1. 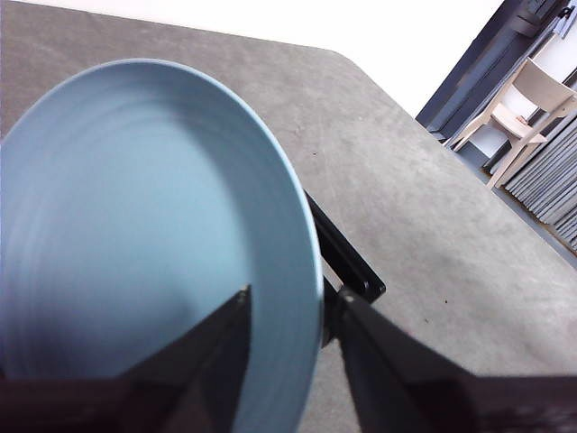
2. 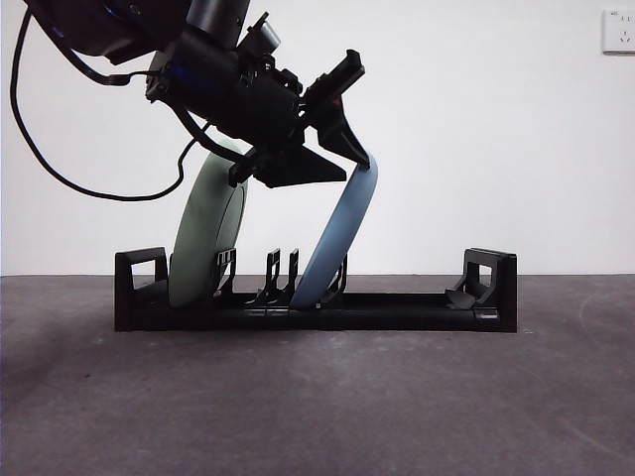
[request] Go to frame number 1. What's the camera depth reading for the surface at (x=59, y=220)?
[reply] The camera depth at the surface at (x=59, y=220) is 18.4 cm.
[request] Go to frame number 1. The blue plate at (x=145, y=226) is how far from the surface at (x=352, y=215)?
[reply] In the real scene, the surface at (x=352, y=215) and the blue plate at (x=145, y=226) are separated by 33.8 cm, point to point.
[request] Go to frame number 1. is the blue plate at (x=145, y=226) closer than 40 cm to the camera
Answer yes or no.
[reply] Yes
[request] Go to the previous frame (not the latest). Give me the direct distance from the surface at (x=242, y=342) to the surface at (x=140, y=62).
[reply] The straight-line distance between the surface at (x=242, y=342) and the surface at (x=140, y=62) is 11.8 cm.
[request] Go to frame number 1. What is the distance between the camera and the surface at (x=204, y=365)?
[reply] Looking through the camera, the surface at (x=204, y=365) is about 8.4 cm away.
